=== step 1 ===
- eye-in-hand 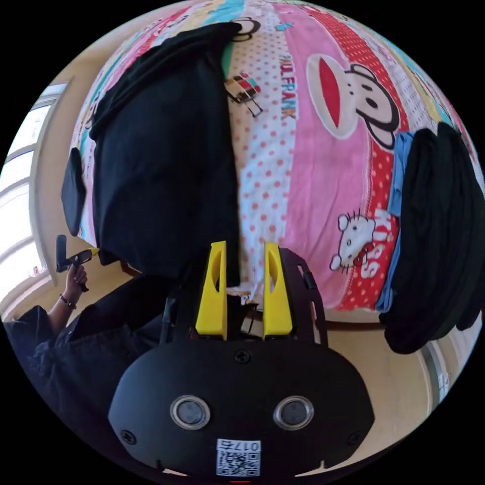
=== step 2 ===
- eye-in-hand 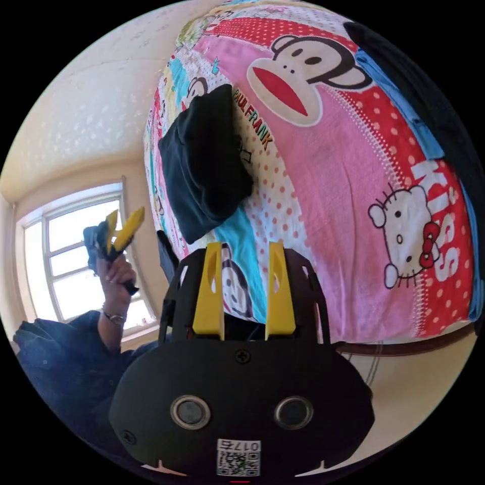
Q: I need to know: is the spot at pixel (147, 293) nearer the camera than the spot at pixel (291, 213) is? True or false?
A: false
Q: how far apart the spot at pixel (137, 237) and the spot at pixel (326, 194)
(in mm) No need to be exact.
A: 1737 mm
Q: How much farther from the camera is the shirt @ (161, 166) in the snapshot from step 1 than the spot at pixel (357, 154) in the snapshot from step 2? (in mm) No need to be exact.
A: 100 mm
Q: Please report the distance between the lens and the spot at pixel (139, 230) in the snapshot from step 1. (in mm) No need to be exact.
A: 232 mm
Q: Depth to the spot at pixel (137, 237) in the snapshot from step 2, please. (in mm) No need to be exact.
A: 1312 mm
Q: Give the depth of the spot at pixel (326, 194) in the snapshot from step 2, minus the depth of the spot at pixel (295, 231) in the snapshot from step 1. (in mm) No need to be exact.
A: -50 mm
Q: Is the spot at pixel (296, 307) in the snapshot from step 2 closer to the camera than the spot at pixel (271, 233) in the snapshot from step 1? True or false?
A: true
